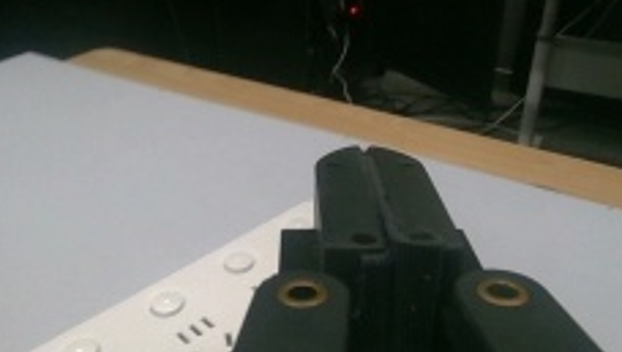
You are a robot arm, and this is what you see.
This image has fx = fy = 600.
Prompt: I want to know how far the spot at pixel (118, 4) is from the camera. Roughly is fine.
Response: Approximately 138cm

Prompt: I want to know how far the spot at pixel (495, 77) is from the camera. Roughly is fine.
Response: Approximately 212cm

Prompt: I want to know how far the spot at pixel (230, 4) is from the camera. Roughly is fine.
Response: Approximately 170cm

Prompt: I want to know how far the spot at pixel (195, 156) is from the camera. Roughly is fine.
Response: Approximately 46cm

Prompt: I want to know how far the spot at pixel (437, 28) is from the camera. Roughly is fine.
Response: Approximately 215cm

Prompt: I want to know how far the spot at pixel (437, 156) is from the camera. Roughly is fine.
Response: Approximately 49cm

